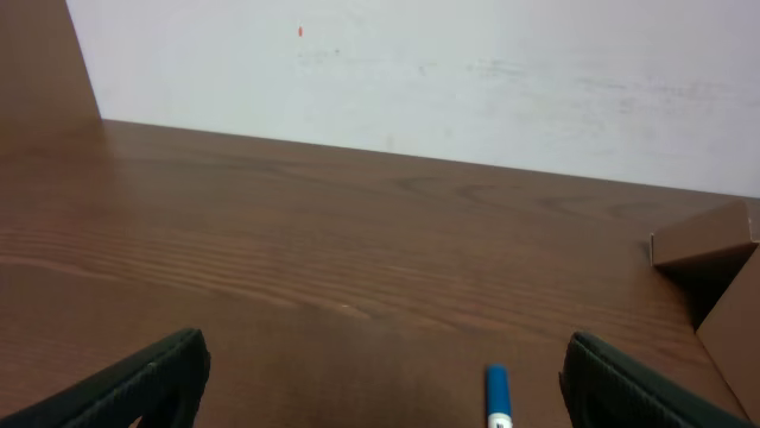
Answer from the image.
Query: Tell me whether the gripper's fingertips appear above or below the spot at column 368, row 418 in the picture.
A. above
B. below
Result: A
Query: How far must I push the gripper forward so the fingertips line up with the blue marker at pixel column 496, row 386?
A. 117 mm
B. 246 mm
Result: A
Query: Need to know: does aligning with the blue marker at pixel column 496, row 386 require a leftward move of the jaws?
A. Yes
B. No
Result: B
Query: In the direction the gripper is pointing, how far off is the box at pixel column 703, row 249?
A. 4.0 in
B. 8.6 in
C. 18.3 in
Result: B
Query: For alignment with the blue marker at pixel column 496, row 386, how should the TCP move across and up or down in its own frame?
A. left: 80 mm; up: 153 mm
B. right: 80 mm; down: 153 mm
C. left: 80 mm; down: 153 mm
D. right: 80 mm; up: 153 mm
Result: B
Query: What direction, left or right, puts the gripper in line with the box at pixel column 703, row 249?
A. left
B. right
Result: B
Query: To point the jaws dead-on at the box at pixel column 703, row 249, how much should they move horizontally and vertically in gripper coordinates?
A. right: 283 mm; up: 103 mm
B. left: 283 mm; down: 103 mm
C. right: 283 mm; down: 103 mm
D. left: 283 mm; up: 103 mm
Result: C
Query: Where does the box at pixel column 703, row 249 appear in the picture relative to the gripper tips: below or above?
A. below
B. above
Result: B
